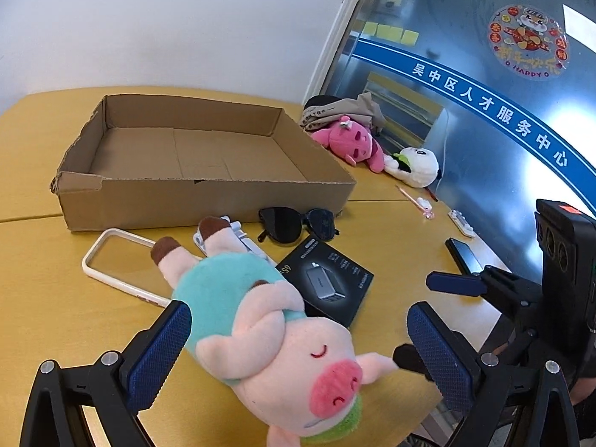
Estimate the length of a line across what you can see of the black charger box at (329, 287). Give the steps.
Real span ≈ 9.6 cm
Edges: (284, 258), (359, 307)
Span in pixels = √((359 − 284)² + (307 − 258)²) = 90 px
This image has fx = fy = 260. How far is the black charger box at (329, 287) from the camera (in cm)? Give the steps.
Depth = focal length × real span / span in pixels = 260 × 9.6 / 90 = 27.7 cm
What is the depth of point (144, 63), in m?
0.723
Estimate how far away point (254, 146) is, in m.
0.581
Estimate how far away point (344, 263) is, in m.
0.308
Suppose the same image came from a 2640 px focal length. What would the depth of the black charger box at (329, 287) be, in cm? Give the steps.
Depth = focal length × real span / span in pixels = 2640 × 9.6 / 90 = 281.6 cm
